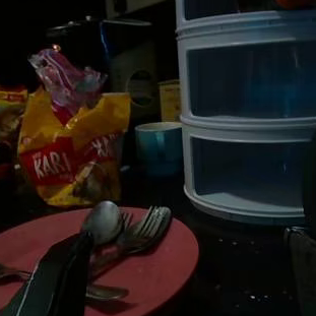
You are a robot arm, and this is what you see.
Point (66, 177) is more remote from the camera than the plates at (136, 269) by 226 mm.
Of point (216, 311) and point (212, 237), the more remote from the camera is point (212, 237).
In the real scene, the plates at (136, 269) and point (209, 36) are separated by 264 mm, point to point.
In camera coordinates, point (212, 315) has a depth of 294 mm.
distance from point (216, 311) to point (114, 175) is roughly 316 mm
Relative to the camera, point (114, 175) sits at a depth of 583 mm.
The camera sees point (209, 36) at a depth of 456 mm.
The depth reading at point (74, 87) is 559 mm.
